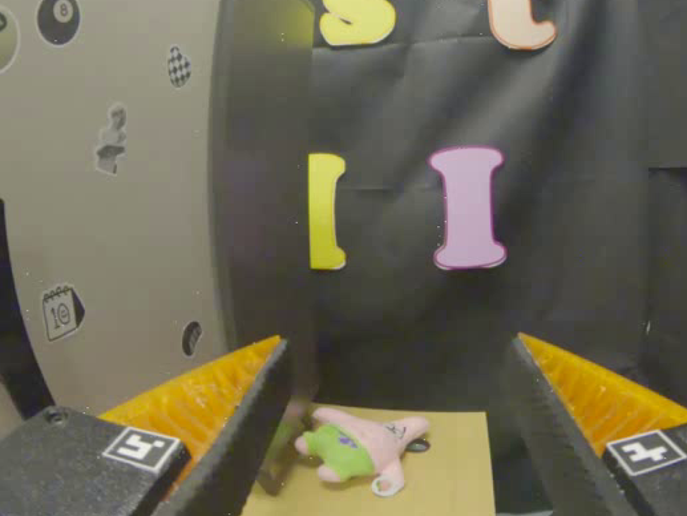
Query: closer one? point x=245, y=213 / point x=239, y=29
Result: point x=239, y=29
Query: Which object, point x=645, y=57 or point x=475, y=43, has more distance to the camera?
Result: point x=475, y=43
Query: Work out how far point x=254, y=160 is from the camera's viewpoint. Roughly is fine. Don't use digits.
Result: five hundred seventy-eight millimetres
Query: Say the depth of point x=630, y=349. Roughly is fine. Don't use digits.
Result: seven hundred eighty-seven millimetres
